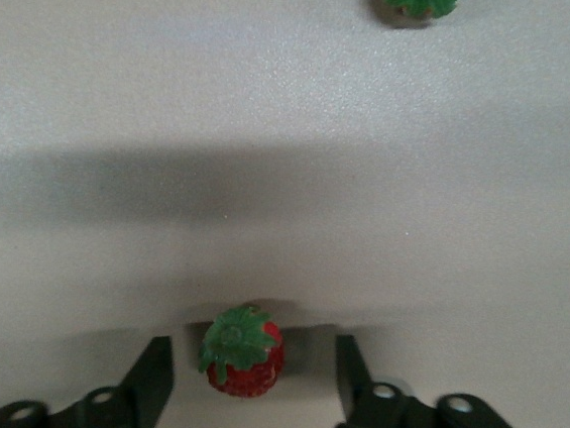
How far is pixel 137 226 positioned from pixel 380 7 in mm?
120

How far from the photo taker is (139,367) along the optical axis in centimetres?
13.0

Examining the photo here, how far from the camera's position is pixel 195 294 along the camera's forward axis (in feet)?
0.51

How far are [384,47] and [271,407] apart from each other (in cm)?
15.0

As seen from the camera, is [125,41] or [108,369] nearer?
[125,41]

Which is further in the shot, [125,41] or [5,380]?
[5,380]

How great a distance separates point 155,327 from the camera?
0.16m

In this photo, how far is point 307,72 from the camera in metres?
0.14

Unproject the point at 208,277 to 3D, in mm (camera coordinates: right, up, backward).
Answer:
(-30, -25, -154)

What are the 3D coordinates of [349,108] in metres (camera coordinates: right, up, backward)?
(0.023, 0.038, -0.142)

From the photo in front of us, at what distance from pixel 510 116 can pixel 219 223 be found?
11.5cm

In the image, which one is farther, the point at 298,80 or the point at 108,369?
the point at 108,369

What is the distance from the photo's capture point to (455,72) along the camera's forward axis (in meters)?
0.14

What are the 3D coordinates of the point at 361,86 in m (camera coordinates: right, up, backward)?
(0.028, 0.046, -0.140)

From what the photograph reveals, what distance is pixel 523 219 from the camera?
151mm

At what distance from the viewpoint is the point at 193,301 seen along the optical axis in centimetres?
15.6

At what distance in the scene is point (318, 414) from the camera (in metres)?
0.17

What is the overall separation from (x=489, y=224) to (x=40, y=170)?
17.3 centimetres

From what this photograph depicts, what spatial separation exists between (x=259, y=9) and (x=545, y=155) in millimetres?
118

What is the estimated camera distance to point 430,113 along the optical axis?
5.61 inches

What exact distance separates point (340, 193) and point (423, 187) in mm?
31
